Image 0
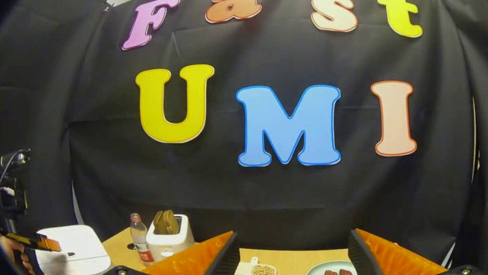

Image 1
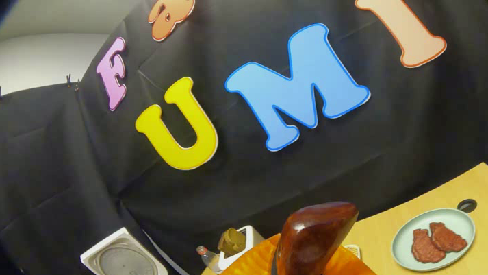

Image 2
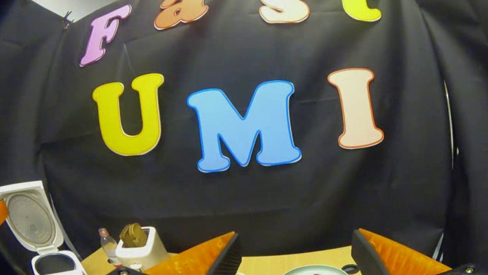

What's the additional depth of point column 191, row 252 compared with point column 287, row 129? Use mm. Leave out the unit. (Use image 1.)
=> 238
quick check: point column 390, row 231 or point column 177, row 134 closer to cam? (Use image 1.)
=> point column 390, row 231
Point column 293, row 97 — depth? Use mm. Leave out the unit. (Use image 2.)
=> 686
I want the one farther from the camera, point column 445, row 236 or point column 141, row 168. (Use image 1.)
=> point column 141, row 168
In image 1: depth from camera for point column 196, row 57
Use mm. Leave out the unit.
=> 710
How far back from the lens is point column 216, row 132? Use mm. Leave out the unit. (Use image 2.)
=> 719
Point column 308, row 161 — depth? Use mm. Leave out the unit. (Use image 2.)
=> 675
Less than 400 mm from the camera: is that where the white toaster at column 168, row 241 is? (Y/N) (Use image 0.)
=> N
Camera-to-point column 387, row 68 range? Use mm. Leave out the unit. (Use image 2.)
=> 627
